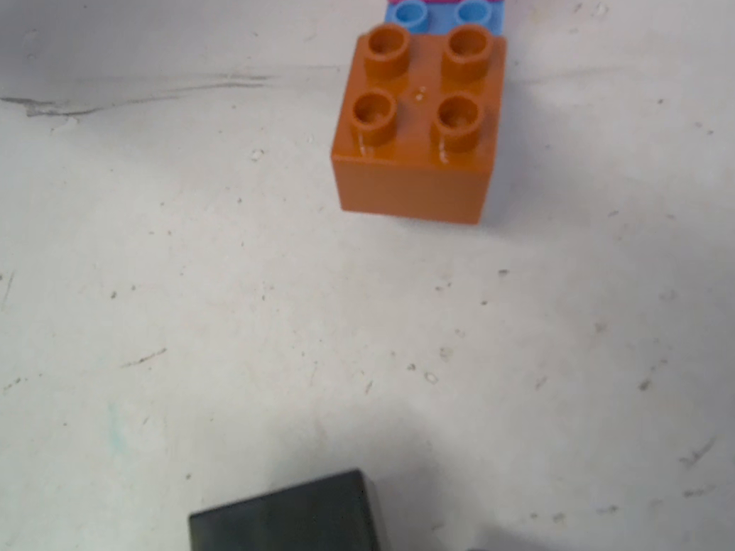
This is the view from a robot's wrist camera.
What is the distance between the camera and the spot at pixel (630, 297), in centimeters?
Answer:
12.1
Assess if the spot at pixel (28, 99) is at a larger distance from the camera than the spot at pixel (606, 274). Answer yes or no.
Answer:
yes
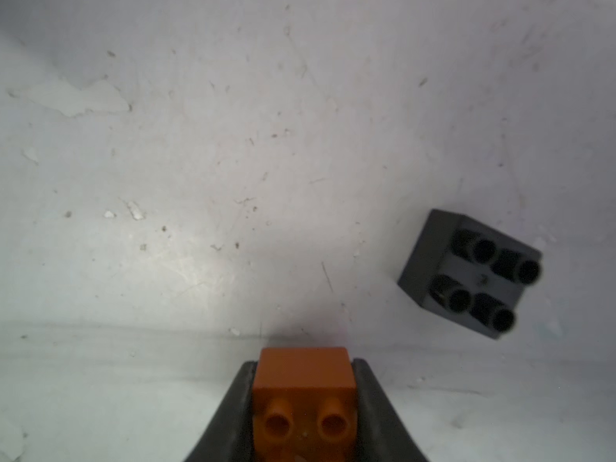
What is the distance between the camera and the black brick at (467, 272), in centimeters?
Answer:
8.7
Assess if the spot at pixel (588, 269) is at a larger distance from the camera than the orange brick at (303, 386). Answer yes or no.
Answer:
yes
